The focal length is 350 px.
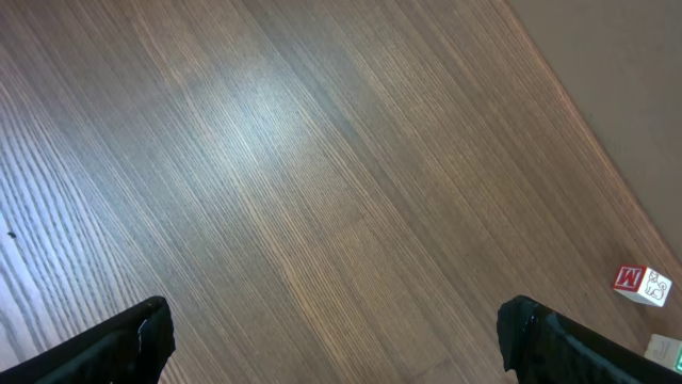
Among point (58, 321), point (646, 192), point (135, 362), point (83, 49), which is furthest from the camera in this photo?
point (646, 192)

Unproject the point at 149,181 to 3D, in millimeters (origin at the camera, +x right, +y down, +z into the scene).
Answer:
(-187, -11, 335)

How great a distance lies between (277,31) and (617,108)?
37.4cm

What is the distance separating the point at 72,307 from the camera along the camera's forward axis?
0.312m

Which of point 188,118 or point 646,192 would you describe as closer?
point 188,118

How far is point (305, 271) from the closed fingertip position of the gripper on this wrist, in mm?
251

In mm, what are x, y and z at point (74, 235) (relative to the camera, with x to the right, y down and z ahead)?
(-250, 39, 320)

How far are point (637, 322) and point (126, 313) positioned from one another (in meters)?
0.490

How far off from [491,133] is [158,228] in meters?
0.363

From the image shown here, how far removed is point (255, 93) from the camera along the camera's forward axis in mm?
360

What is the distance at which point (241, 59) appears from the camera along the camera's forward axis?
0.364m

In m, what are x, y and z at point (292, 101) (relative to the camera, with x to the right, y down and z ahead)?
(-0.051, -0.096, 0.364)

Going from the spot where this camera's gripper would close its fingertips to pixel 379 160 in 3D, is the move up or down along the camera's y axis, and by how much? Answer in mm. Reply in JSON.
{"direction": "up", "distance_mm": 68}

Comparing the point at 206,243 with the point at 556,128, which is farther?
the point at 556,128

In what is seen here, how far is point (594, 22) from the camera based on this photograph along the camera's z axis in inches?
13.41

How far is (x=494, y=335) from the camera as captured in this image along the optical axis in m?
0.354

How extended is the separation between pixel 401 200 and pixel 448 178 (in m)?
0.058

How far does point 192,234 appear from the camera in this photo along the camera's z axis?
1.092ft

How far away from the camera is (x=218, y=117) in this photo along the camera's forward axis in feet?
1.154

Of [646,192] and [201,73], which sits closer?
[201,73]

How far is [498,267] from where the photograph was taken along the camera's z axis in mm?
365

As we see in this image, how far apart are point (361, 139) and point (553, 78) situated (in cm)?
24.6

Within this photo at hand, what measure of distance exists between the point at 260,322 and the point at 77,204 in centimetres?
20.7

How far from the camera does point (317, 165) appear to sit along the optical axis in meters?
0.357

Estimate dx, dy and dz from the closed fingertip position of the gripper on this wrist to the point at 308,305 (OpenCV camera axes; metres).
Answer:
(-0.031, 0.076, 0.241)

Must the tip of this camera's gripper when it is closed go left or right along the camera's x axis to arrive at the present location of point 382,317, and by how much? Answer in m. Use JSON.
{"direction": "right", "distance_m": 0.041}

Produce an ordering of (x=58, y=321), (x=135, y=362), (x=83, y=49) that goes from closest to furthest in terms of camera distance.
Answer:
(x=135, y=362) → (x=58, y=321) → (x=83, y=49)
